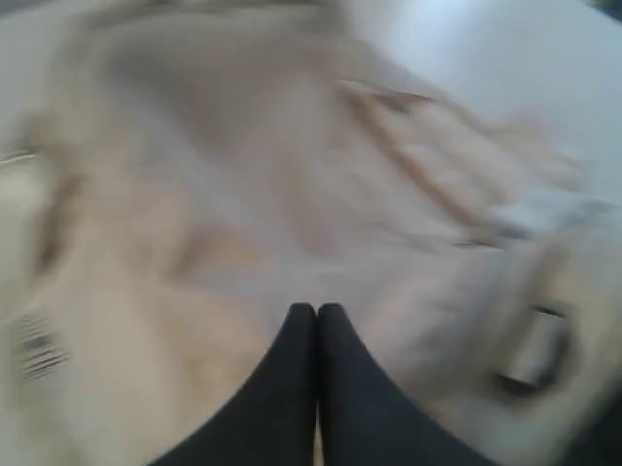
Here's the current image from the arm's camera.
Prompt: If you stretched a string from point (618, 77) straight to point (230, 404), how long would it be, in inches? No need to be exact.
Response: My estimate is 23 in.

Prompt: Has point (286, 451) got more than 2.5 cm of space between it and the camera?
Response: yes

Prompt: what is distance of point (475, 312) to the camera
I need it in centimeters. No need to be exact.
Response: The camera is 31 cm from point (475, 312).

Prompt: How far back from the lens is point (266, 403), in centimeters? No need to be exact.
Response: Approximately 7 cm.

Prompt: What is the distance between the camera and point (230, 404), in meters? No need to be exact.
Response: It's about 0.07 m away.

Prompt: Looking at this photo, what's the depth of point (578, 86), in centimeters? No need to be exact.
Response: Maybe 50 cm.

